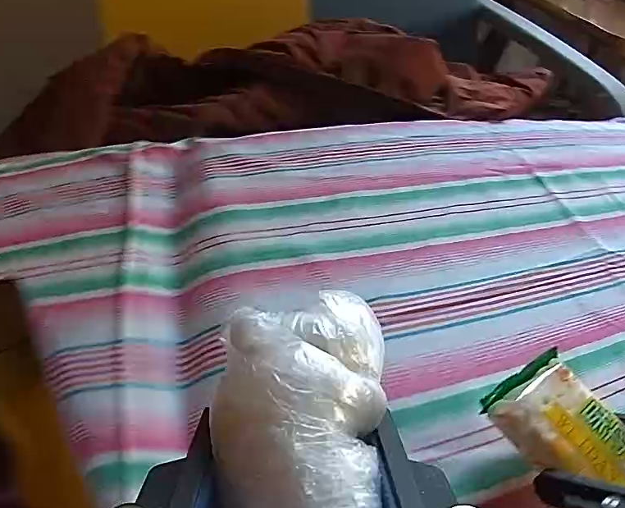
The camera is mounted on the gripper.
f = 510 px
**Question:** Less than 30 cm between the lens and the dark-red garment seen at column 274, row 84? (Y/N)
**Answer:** N

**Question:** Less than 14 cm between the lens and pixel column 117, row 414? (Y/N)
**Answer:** N

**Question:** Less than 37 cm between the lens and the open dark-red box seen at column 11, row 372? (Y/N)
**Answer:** Y

